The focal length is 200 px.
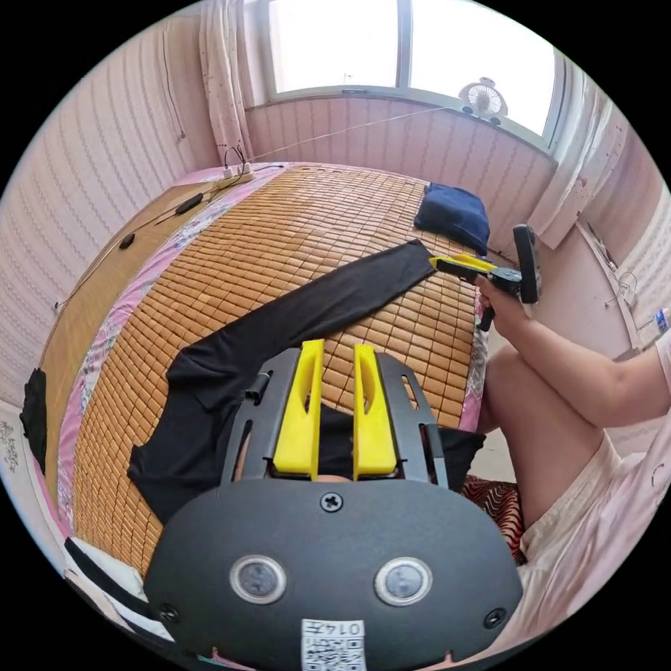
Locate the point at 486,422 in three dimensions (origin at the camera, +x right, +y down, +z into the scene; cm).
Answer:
(30.5, 17.6, 32.2)

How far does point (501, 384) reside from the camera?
295 millimetres

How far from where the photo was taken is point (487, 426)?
0.322 metres

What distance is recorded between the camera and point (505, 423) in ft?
0.882

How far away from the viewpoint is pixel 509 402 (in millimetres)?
266

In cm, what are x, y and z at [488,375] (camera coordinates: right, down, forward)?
(30.6, 7.9, 33.6)

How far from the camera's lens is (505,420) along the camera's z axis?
26.9cm

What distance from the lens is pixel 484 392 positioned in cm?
33.3

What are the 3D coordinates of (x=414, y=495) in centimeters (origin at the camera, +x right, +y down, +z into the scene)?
(2.2, 4.4, 4.3)

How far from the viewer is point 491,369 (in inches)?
13.25

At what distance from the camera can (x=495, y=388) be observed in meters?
0.306

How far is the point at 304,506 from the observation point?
0.136ft
